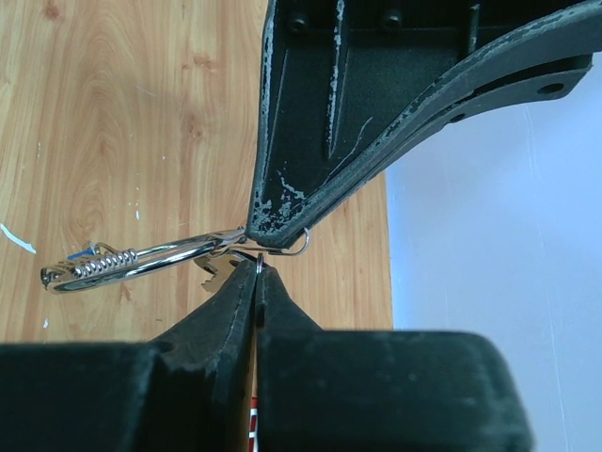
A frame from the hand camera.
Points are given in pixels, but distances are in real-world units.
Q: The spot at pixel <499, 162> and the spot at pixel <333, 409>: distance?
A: ~28.6 in
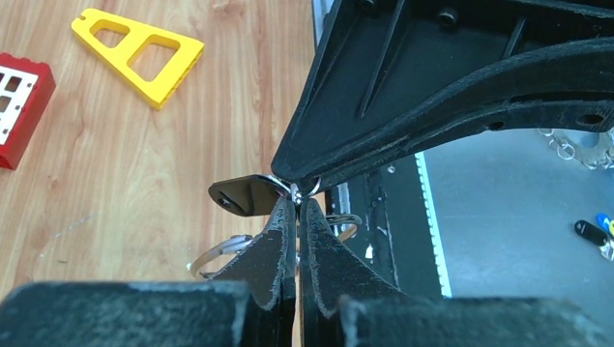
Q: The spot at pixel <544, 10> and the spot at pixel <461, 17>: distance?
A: ~1.0 in
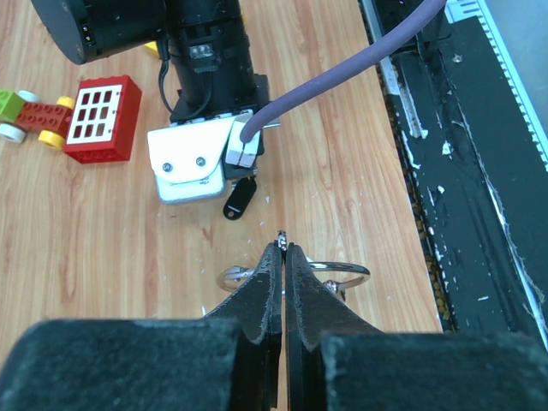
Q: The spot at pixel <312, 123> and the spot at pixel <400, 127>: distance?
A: ~3.6 in
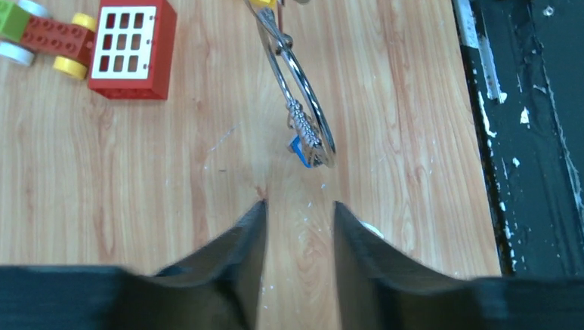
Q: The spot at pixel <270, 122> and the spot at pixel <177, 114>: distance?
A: ~3.7 in
